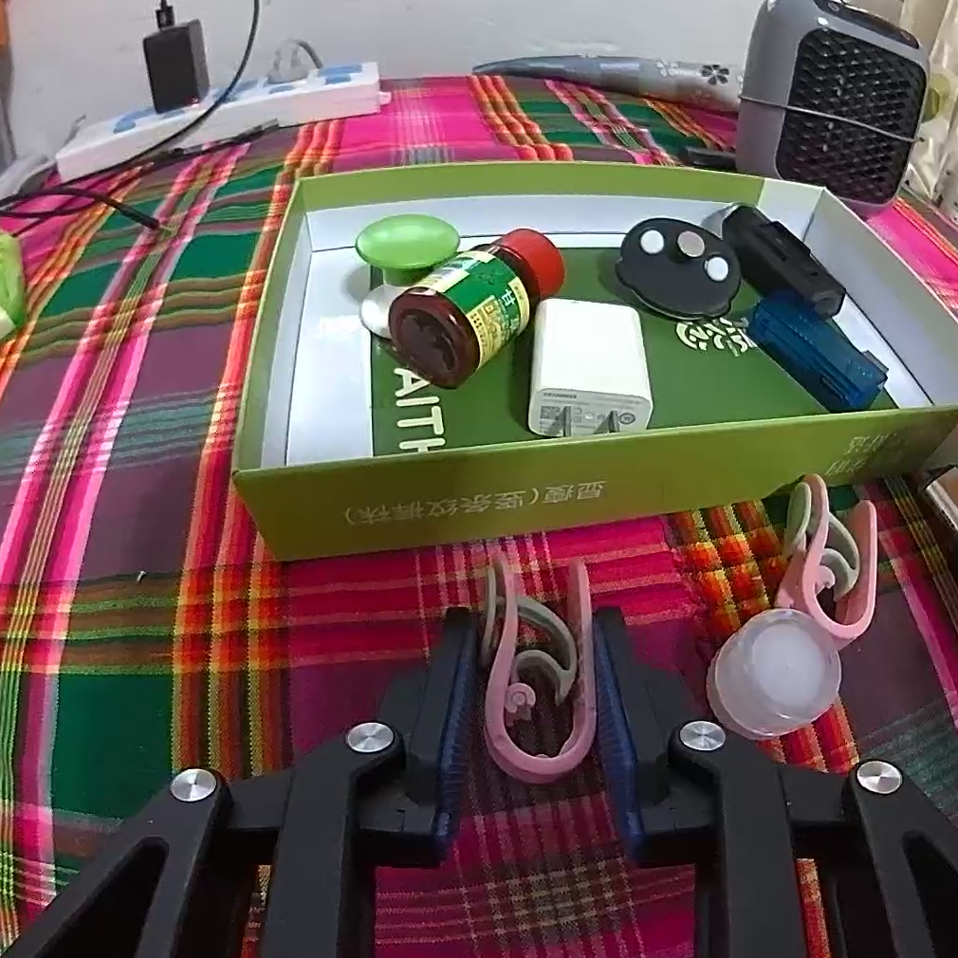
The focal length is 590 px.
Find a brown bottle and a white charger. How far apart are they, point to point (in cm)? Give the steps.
Brown bottle: pixel (473, 314), depth ≈ 15.3 cm
White charger: pixel (589, 371), depth ≈ 15.3 cm
Difference across the image ≈ 3.5 cm
Depth difference = 15.3 − 15.3 = 0.0 cm
Total distance = √(difference across the image² + depth difference²) = √(3.5² + 0.0²) = 3.5 cm
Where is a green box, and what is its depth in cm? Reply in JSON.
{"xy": [530, 494], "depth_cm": 13.0}
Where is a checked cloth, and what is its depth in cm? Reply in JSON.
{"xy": [56, 684], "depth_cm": 10.5}
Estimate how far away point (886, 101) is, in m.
0.229
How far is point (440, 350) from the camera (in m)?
0.159
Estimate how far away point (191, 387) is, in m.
0.170
